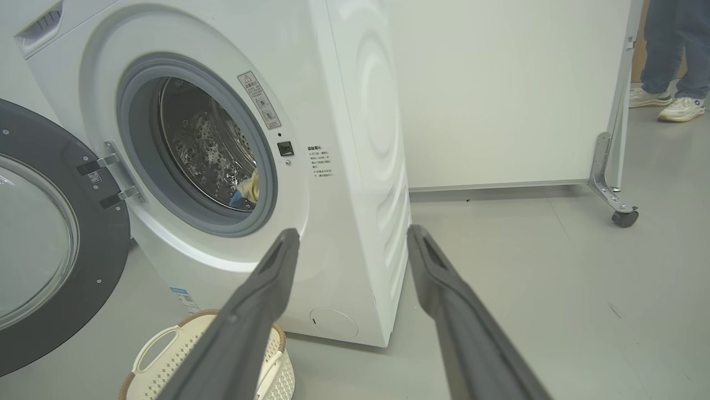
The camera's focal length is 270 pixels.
Find the distance between the spot at pixel 383,230 and the camera. (in inches) Format: JSON
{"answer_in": 21.8}
does the spot at pixel 291,335 sit further than 13 inches away from the lens
Format: JSON
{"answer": true}
The spot at pixel 405,153 or the spot at pixel 632,276: which one is nearer the camera? Format: JSON
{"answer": "spot at pixel 632,276"}
What's the depth of the spot at pixel 337,368 in this frame? (in inches) Format: JSON
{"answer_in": 23.1}
Between the spot at pixel 237,353 and the spot at pixel 582,169, what's closest to the camera? Format: JSON
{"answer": "spot at pixel 237,353"}
Between the spot at pixel 237,353 and the spot at pixel 632,276, what's the distance? (in inches) Format: JSON
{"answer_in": 36.1}
